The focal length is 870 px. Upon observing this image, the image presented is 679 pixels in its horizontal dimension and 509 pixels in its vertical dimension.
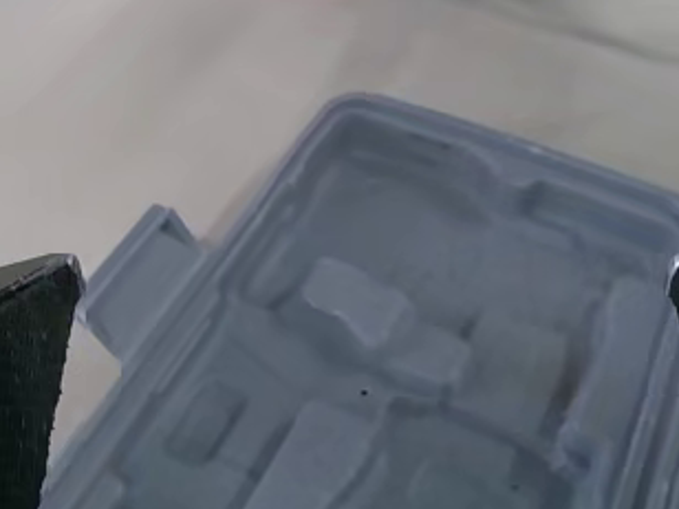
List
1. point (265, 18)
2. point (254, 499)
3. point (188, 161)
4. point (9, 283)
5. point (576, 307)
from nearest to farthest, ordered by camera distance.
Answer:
1. point (9, 283)
2. point (254, 499)
3. point (576, 307)
4. point (188, 161)
5. point (265, 18)

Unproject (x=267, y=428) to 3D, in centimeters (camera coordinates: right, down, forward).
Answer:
(-1.8, 4.3, 21.6)

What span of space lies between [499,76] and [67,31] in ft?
0.535

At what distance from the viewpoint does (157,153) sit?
0.282 metres

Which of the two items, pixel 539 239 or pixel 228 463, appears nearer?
pixel 228 463

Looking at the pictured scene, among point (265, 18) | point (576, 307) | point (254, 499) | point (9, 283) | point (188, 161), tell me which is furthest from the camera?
point (265, 18)

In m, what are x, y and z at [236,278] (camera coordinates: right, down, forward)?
(-0.029, 0.006, 0.240)

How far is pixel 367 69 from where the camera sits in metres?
0.309

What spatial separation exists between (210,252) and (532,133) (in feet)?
0.392

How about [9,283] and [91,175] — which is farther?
[91,175]

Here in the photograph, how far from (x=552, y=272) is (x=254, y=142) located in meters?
0.104

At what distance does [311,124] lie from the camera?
0.867 ft

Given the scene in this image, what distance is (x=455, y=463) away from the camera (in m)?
0.213

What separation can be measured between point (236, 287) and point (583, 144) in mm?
126

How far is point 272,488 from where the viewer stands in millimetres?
203

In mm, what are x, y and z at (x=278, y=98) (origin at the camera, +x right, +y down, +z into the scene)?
(-21, -55, 299)

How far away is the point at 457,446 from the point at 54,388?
139 mm

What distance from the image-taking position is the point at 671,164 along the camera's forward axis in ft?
0.922

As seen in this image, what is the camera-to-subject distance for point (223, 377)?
22.5 centimetres

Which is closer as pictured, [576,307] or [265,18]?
[576,307]

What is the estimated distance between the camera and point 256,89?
303 millimetres

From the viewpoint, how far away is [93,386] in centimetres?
22.7

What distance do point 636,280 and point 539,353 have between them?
34 millimetres
